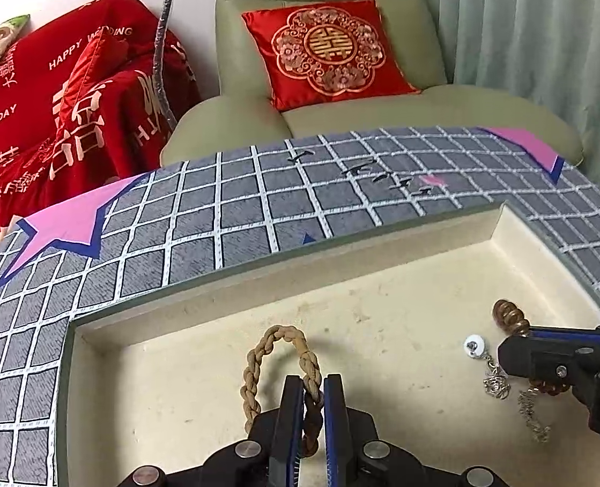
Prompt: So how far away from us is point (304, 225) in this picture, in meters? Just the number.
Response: 0.244

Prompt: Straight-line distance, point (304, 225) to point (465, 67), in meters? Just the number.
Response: 1.164

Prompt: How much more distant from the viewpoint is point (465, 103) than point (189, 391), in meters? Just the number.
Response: 0.625

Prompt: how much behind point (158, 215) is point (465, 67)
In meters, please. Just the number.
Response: 0.720

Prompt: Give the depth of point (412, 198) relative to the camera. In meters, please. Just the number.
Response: 0.265

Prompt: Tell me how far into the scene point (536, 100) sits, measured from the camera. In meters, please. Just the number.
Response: 0.767

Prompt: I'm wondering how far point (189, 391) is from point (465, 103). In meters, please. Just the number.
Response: 0.930

